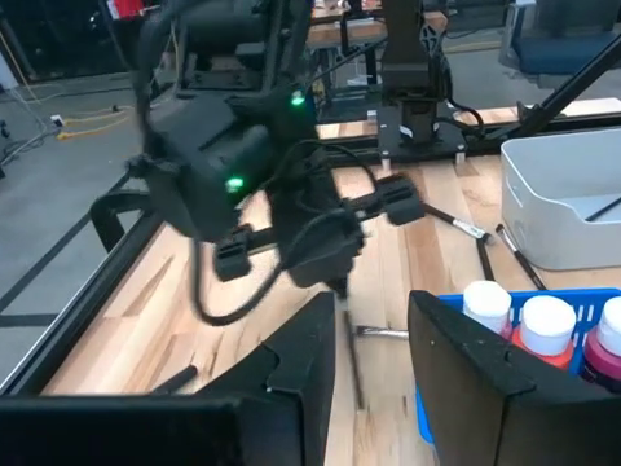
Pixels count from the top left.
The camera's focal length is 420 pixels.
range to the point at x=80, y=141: 3634 mm
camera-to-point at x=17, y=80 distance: 4717 mm
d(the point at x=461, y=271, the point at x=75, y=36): 5505 mm
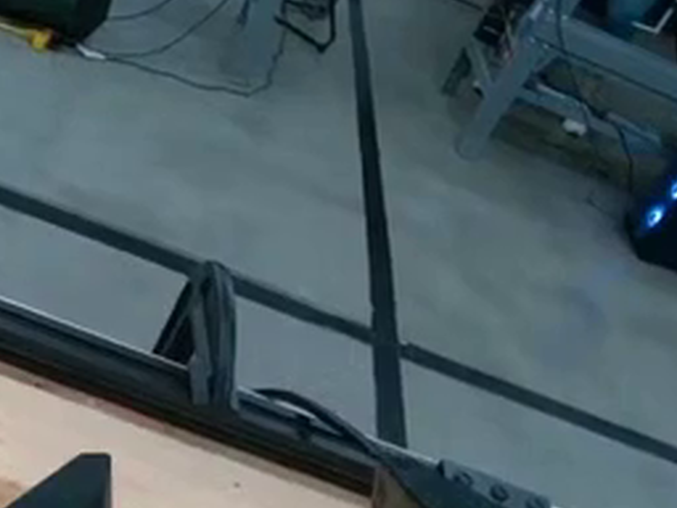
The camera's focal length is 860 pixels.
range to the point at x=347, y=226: 2587 mm
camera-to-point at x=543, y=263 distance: 3001 mm
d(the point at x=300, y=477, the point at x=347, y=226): 2182 mm
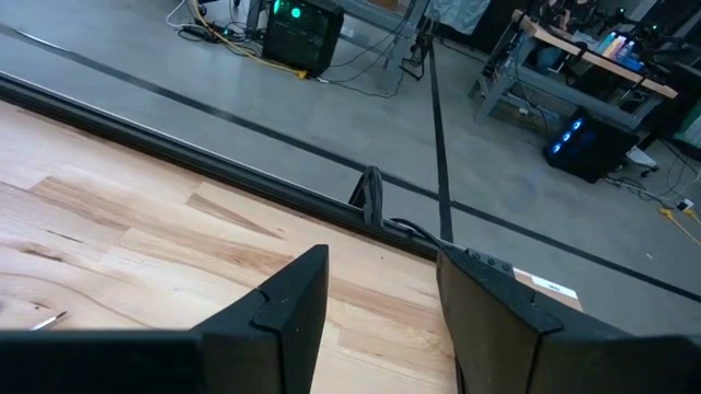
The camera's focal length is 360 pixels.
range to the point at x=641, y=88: 2949 mm
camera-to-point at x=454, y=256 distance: 95 mm
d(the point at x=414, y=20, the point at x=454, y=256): 3020 mm
